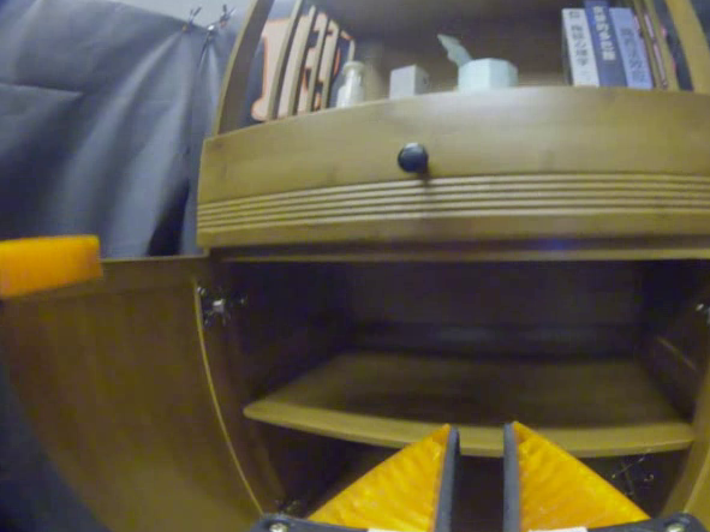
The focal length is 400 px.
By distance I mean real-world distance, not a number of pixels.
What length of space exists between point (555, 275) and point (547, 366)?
143 millimetres

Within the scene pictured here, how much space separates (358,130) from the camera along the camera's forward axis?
30.2cm

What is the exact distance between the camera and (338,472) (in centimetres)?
55.2

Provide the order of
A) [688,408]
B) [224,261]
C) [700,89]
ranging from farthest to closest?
[224,261] → [688,408] → [700,89]

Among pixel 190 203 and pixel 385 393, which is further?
pixel 190 203

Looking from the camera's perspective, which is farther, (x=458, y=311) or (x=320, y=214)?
(x=458, y=311)

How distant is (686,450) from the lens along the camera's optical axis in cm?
21.7

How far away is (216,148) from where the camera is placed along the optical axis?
1.242ft

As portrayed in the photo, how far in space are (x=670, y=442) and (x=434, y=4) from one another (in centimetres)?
82.4

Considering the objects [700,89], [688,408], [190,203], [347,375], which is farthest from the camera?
[190,203]

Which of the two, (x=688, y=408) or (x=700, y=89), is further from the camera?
(x=688, y=408)

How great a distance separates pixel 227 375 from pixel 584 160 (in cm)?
40.5

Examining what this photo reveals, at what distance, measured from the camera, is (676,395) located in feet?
0.88

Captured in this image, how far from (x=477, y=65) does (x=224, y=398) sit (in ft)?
1.65

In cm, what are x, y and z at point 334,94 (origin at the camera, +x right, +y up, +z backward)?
(-6.2, 37.2, -69.0)

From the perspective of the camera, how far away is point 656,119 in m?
0.20

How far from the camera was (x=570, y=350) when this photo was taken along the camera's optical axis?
460 mm

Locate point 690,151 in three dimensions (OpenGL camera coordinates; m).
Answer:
(0.228, 0.098, -0.185)

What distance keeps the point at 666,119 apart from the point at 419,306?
0.43 m

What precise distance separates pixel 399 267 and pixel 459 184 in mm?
312

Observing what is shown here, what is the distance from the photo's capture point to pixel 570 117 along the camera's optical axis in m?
0.23

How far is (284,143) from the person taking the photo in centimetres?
33.6

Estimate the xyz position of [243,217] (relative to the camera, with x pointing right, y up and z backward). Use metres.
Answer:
(-0.108, 0.049, -0.353)
